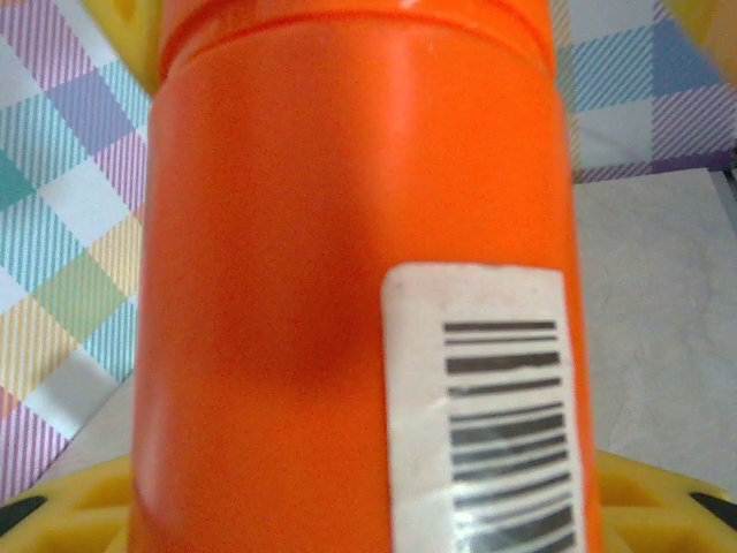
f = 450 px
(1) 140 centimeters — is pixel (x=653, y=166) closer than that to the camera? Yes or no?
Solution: Yes
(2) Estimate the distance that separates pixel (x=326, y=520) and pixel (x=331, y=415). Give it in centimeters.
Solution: 1 centimeter
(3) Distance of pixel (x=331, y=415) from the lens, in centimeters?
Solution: 5 centimeters
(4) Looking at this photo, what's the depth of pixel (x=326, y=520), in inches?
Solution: 2 inches
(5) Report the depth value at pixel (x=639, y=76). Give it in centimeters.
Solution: 56 centimeters
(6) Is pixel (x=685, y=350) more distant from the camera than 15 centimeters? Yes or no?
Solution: Yes
